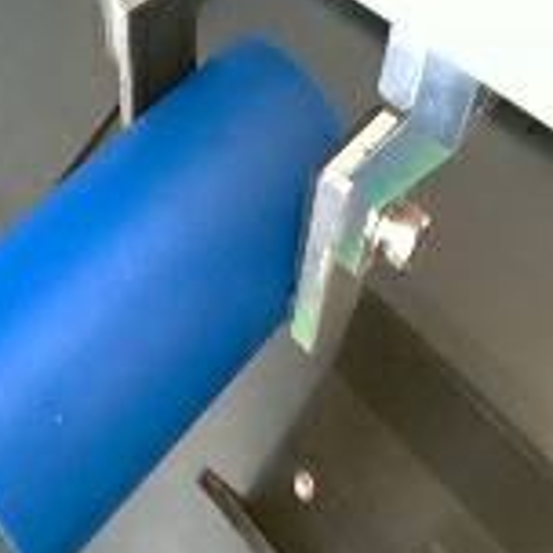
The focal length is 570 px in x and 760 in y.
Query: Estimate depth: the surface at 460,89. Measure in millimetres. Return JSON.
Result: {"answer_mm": 103}
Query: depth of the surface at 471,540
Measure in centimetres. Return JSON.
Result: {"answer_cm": 27.3}
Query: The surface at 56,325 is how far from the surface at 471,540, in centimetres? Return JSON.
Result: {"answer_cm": 22.8}
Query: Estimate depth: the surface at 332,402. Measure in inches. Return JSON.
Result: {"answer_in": 12.0}
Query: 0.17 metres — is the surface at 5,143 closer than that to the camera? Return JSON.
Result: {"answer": false}
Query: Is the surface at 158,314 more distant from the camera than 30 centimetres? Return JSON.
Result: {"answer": false}
